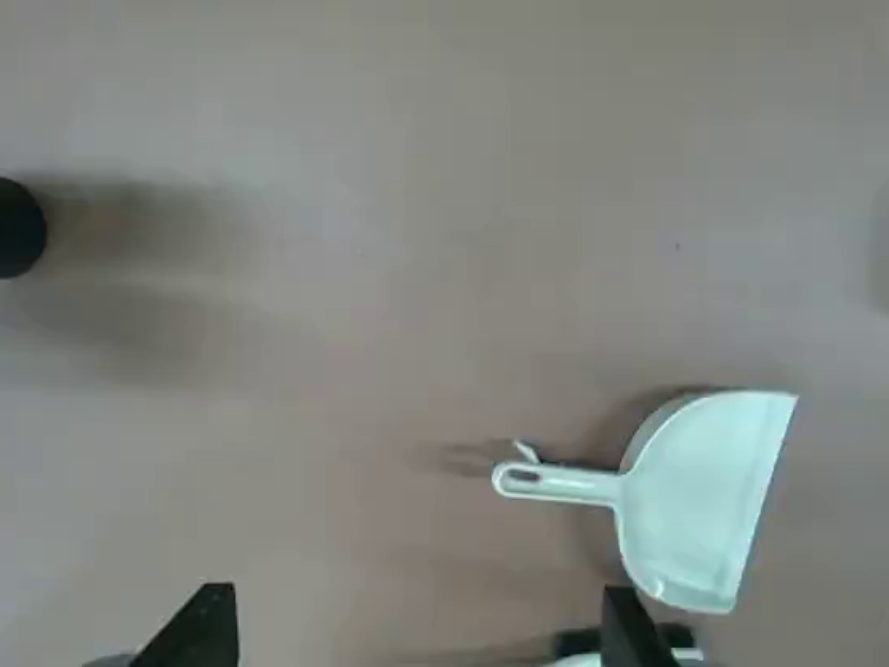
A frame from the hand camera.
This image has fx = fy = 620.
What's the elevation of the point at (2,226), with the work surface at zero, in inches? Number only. 2.4
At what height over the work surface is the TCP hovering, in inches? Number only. 18.1
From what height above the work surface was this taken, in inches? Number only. 23.8
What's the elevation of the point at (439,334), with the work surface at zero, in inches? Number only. 0.0
